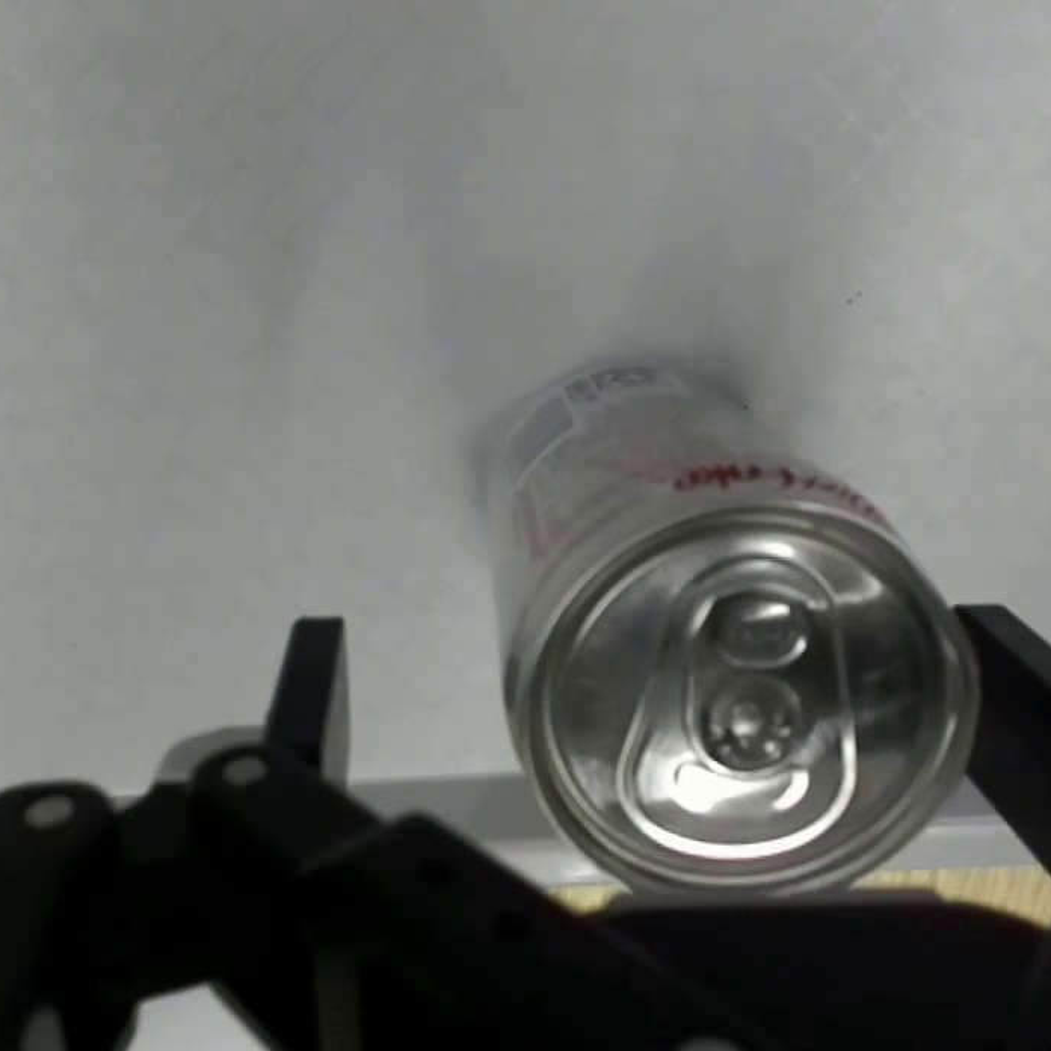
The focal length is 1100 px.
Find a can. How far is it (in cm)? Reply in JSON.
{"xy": [739, 669], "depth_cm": 13.0}
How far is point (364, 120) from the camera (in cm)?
21.1
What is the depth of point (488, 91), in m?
0.210
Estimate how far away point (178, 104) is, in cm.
21.1
